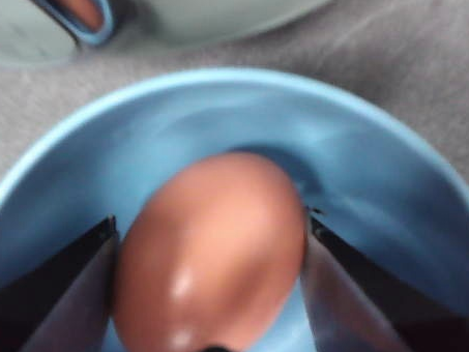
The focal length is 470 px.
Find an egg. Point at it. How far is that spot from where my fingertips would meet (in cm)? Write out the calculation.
Where the fingertips would meet: pixel (208, 227), depth ≈ 13.4 cm
Egg: pixel (209, 253), depth ≈ 10.2 cm
Ahead = object depth − fingertip depth = 10.2 − 13.4 = -3.2 cm
Right of the fingertips ≈ 0.0 cm
Down from the fingertips ≈ -0.1 cm
Distance = √(ahead² + right² + down²) = √((-3.2)² + 0.0² + (-0.1)²) = 3.2 cm
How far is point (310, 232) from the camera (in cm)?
11.9
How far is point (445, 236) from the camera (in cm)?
10.6
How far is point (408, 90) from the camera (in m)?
0.155
